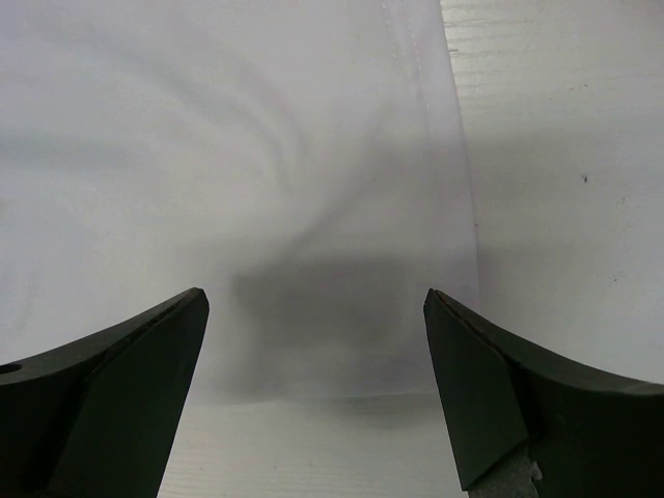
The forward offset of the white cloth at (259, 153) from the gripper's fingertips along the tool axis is 5.0 cm.
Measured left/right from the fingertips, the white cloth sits 2.3 cm left.
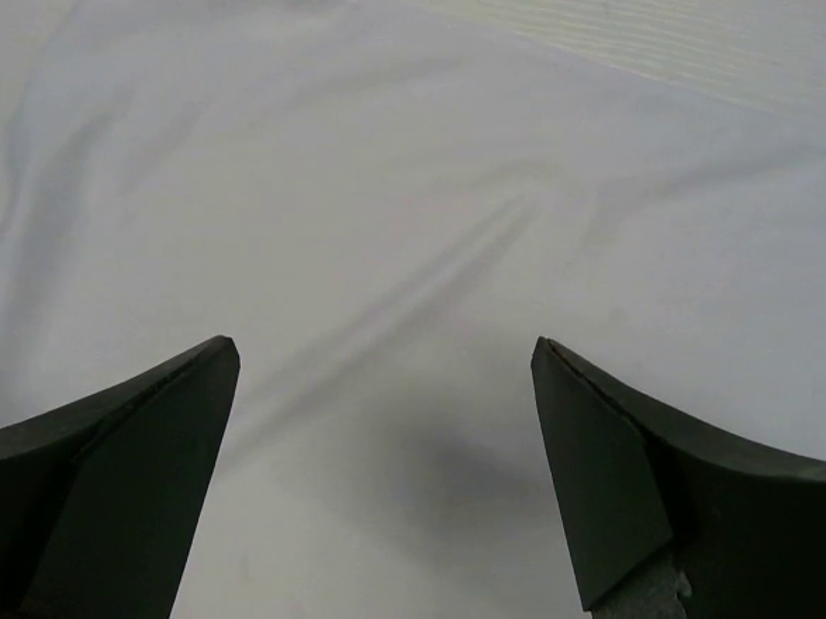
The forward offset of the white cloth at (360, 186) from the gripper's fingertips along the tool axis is 14.7 cm.
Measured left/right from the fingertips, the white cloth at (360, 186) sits 1.9 cm left.
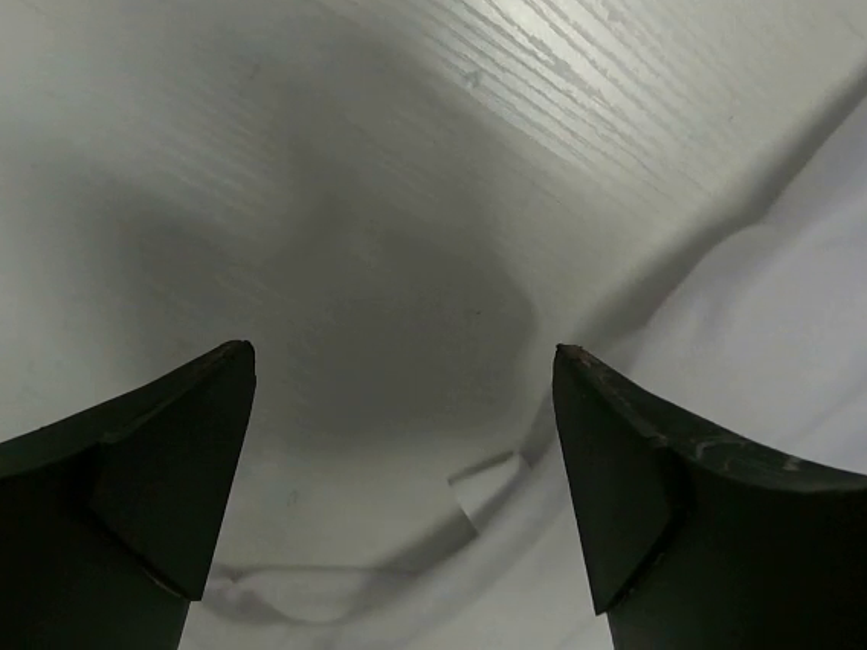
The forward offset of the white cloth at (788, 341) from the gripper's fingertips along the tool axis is 1.7 cm.
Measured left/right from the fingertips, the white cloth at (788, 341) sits 11.2 cm right.
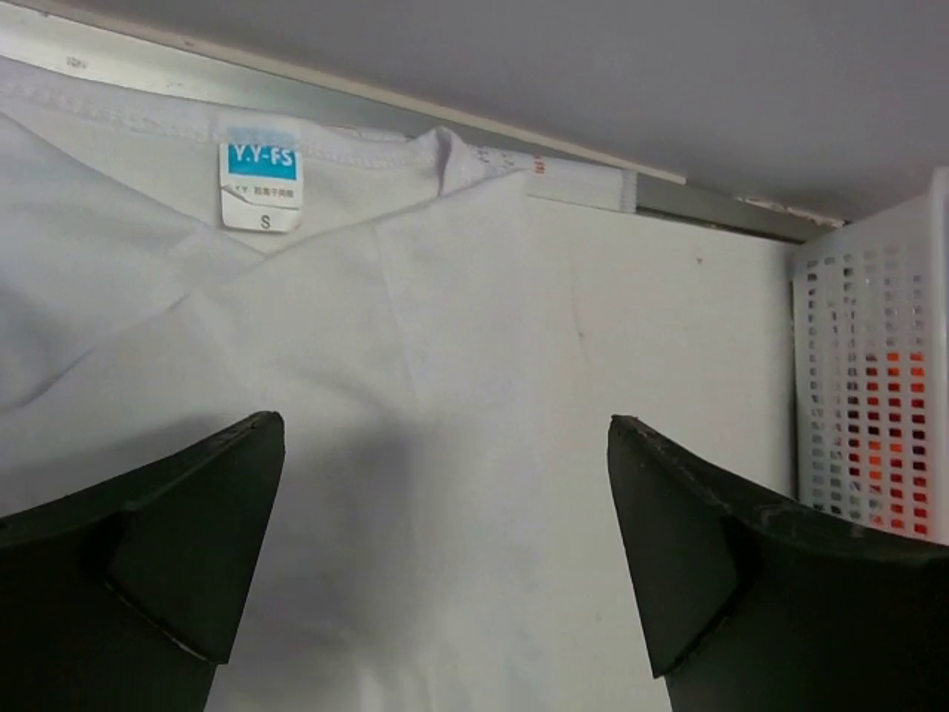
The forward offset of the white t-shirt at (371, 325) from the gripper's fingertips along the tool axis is 6.0 cm.
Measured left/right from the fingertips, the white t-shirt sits 2.8 cm left.
